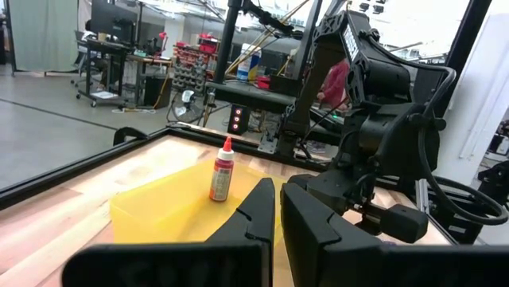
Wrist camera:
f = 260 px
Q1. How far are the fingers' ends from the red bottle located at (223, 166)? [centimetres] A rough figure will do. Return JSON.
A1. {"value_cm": 36}

